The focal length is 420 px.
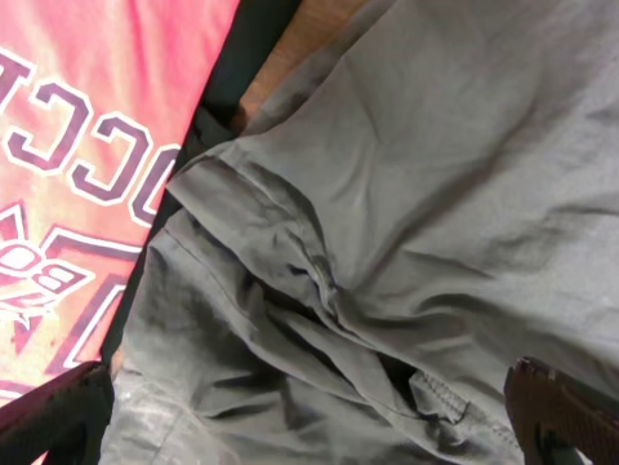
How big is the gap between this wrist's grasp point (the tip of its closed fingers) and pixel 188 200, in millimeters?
155

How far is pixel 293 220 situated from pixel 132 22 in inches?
5.23

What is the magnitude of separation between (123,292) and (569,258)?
261 mm

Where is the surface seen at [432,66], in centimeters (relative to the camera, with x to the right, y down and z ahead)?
(6.8, -9.2, 23.2)

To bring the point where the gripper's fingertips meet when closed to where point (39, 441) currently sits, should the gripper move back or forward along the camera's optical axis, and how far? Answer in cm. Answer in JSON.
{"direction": "back", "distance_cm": 2.5}

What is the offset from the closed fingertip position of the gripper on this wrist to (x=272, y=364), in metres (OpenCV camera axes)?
(-0.021, 0.044, 0.153)

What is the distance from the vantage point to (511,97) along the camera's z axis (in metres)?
0.233

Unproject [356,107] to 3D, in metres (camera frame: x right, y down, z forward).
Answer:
(0.026, -0.070, 0.236)

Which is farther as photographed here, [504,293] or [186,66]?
[504,293]

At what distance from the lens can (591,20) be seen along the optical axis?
0.226 meters

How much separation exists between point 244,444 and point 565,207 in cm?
24.0

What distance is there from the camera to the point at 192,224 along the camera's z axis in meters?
0.236

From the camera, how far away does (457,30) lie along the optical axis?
0.751ft

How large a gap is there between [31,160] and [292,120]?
0.461 ft

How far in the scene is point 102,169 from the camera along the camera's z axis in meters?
0.225

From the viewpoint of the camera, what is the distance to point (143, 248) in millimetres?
239

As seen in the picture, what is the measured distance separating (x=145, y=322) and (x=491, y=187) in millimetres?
216

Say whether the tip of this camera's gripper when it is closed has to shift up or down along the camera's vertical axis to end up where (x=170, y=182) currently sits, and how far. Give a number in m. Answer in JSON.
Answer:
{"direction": "up", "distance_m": 0.061}

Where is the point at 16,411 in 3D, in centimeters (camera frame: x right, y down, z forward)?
(-4.8, 2.9, 6.8)

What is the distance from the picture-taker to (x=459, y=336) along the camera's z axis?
0.249m

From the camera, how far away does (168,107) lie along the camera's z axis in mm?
223

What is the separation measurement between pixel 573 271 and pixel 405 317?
10.2 centimetres

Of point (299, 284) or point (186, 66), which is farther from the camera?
point (299, 284)

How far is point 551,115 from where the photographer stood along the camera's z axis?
23.4 centimetres
